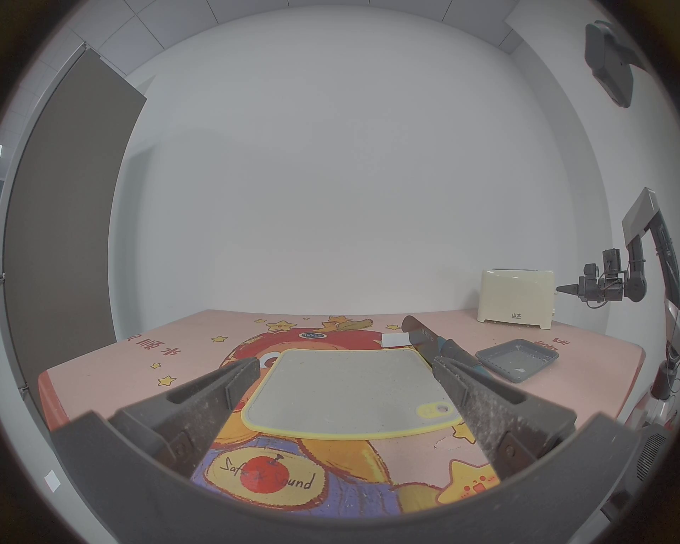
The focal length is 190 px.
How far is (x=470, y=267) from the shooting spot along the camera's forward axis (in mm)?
615

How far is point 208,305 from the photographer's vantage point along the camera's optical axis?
599 millimetres

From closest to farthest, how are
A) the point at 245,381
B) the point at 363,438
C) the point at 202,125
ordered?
the point at 245,381 < the point at 363,438 < the point at 202,125

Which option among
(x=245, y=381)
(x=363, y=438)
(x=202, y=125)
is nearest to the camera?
(x=245, y=381)

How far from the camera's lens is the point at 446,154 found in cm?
59.7

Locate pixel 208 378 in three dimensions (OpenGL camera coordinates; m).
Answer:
(-0.057, -0.047, -0.063)

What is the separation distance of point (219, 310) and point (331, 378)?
55.1cm

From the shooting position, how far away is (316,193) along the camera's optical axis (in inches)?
23.42

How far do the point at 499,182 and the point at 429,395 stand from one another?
910 millimetres

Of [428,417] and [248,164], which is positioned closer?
[428,417]

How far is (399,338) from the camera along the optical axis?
1.186 feet

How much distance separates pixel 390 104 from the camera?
58.4cm

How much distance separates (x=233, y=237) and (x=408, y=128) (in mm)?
785

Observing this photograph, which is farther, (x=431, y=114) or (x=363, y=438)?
(x=431, y=114)

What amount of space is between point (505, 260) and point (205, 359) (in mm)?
1025

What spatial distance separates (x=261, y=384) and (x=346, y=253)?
18.04 inches

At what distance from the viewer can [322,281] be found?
0.605m

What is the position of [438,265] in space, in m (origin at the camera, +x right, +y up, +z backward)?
(0.356, 0.023, -0.612)

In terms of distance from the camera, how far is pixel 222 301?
60.0cm

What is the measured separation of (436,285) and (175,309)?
1.023 meters

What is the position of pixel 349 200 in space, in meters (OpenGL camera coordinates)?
(0.035, 0.241, -0.599)

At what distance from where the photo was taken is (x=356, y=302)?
0.609 m

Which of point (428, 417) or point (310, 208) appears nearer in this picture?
point (428, 417)
